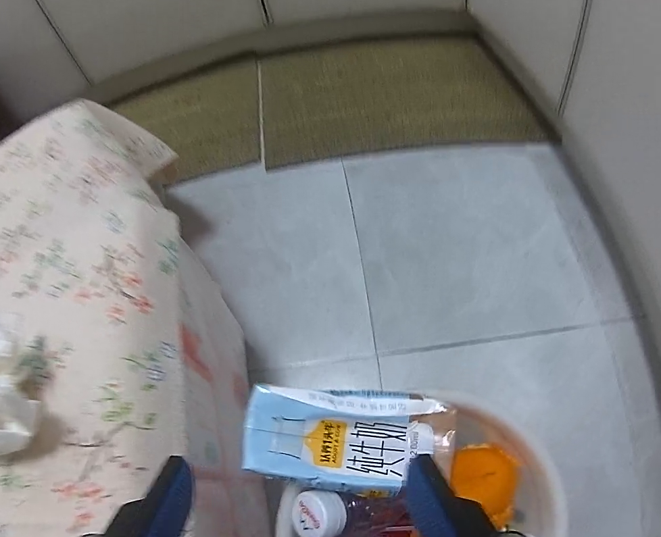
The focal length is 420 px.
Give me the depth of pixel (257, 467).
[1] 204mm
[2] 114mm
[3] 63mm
1
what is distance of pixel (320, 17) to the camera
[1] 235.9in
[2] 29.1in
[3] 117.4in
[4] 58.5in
2
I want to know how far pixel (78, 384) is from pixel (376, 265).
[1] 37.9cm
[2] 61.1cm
1
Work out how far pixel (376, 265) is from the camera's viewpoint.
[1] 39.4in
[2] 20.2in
2
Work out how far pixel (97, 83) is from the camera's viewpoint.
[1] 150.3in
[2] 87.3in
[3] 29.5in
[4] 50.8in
3
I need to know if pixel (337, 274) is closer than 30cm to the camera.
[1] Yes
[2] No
2
